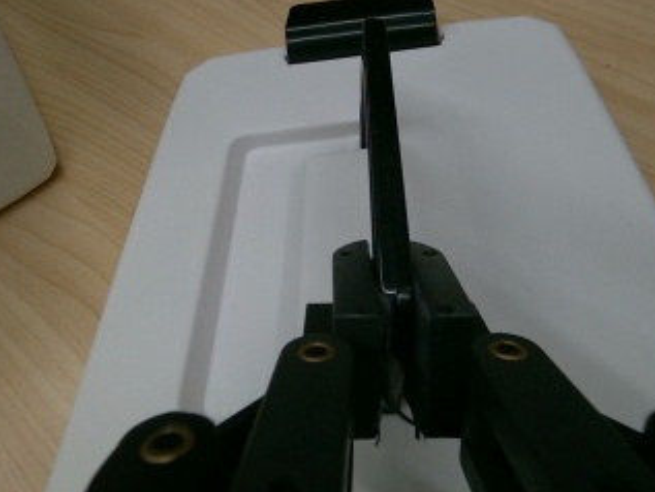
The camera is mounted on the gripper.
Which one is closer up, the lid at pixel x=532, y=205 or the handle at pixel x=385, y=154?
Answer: The handle.
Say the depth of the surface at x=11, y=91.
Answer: 22.3cm.
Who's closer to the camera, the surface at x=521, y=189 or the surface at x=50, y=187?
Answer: The surface at x=521, y=189.
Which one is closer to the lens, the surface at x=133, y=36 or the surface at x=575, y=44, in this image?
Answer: The surface at x=575, y=44.
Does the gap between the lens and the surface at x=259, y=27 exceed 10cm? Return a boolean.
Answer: True
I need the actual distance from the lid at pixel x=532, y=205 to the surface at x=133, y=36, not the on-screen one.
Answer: 25.4cm.
